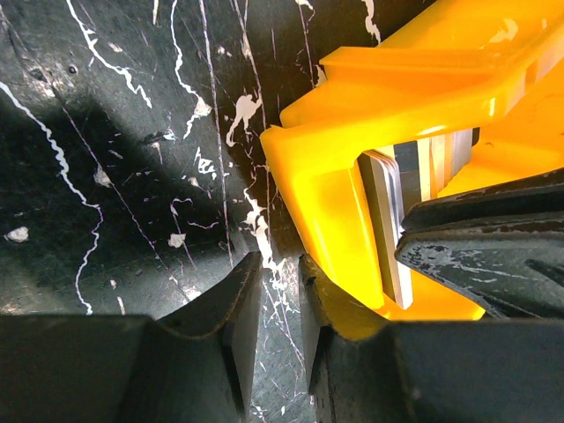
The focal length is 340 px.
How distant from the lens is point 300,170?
109 mm

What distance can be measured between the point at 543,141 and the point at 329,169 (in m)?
0.18

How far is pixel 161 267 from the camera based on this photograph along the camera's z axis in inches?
5.12

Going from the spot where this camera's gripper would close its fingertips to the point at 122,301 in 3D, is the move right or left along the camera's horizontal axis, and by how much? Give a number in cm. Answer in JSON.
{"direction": "left", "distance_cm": 5.7}

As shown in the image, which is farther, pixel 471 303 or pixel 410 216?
pixel 471 303

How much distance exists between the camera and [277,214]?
0.16 m

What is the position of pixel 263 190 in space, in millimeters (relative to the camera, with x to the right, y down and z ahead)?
(-9, -10, 150)

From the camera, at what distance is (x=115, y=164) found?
10.6cm

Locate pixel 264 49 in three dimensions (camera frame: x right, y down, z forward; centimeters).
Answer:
(-0.7, -6.1, 12.6)

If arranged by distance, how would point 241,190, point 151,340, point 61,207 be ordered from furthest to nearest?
point 241,190, point 61,207, point 151,340

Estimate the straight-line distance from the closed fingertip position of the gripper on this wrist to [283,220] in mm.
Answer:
23

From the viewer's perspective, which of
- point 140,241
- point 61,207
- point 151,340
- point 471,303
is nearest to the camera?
point 151,340

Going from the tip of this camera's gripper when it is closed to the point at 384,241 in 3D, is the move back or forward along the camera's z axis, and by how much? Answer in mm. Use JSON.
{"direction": "back", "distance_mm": 19}

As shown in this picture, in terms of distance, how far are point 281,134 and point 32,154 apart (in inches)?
2.72

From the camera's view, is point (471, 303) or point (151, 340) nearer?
point (151, 340)

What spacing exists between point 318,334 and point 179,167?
0.249 feet

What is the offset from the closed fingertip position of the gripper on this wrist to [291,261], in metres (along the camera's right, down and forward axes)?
(0.006, 0.005, 0.031)

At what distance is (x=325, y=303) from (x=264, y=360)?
0.417ft

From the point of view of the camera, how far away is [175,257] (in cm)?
13.3

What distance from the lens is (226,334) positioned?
0.220 feet

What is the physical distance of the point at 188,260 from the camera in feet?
0.45

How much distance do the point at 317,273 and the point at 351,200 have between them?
0.03 m

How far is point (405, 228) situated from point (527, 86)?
0.178 ft

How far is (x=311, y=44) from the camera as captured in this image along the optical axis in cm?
13.9

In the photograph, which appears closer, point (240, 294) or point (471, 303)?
point (240, 294)

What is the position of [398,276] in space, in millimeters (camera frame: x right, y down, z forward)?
(48, 25, 141)

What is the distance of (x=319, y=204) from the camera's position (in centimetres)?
11.9
